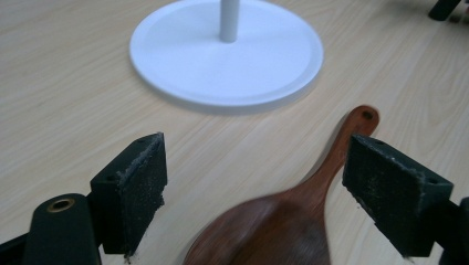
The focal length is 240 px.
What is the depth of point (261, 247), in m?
0.144
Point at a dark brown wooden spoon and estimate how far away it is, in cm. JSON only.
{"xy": [288, 221], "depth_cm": 15.3}
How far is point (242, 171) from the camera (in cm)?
18.3
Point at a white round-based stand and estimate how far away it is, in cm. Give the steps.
Pixel: (226, 56)
Endpoints: (129, 54), (323, 54)
Apparent span = 323 - 129 = 194 px
True span: about 20.3 cm
Depth = focal length * true span / apparent span = 240 * 20.3 / 194 = 25.1 cm
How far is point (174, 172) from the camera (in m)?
0.179
